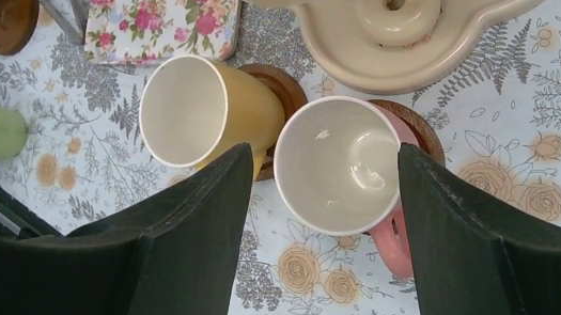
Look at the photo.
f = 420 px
(1) Which way should the gripper move sideways to bump into the yellow cup, left or right, from the camera's view?
Solution: left
(2) When packing items in order from the camera's right side to its left side, would the gripper be packed after the yellow cup?
Solution: no
